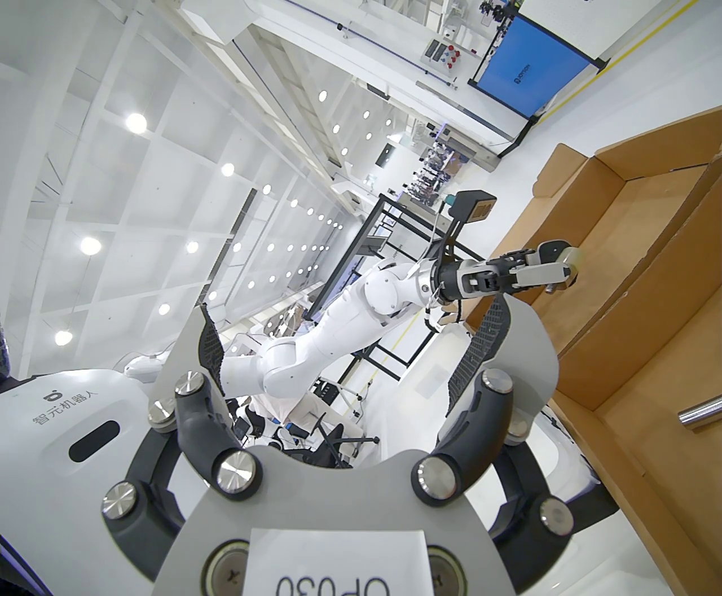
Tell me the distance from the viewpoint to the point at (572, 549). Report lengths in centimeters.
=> 19
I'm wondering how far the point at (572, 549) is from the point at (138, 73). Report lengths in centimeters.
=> 370
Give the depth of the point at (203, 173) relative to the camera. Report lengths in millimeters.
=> 3443
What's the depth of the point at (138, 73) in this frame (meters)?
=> 2.29
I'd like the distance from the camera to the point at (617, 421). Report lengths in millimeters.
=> 225
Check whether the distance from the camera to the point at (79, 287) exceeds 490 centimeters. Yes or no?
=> no
